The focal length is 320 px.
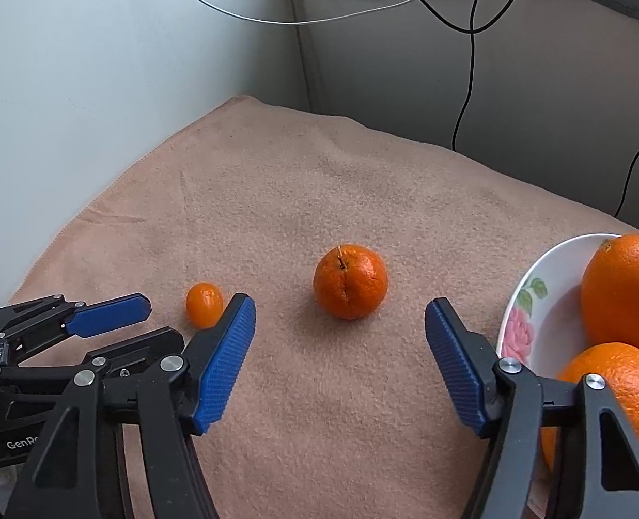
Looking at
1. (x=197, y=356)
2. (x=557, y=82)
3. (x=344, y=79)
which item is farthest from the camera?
(x=344, y=79)

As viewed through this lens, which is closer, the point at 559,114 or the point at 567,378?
the point at 567,378

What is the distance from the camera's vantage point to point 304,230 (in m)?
0.224

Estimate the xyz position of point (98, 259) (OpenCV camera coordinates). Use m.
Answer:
(-0.200, 0.007, 0.237)

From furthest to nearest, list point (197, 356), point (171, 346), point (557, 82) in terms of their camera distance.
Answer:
point (557, 82) > point (171, 346) > point (197, 356)

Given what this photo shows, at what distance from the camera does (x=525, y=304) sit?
136 mm

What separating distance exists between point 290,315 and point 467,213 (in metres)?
0.140

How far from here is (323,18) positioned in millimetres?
350

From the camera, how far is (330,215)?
0.744ft

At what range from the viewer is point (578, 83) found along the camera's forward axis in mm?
210

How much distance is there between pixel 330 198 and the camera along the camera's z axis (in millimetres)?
236

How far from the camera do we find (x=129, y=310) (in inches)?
6.82

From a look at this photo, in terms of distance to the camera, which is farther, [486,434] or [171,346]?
[171,346]

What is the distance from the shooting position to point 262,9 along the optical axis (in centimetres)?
32.7

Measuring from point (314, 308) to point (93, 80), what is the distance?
11.75 inches

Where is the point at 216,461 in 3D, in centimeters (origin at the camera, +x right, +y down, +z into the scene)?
(-5.5, 10.9, 13.8)

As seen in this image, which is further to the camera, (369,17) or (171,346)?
(369,17)

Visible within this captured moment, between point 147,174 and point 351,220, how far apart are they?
0.231m

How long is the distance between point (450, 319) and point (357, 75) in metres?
0.405

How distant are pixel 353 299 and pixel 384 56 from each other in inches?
13.31

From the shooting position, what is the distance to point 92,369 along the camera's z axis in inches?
2.86

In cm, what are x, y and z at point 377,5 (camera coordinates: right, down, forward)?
(6.8, -30.7, 29.2)

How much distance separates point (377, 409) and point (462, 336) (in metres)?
0.080
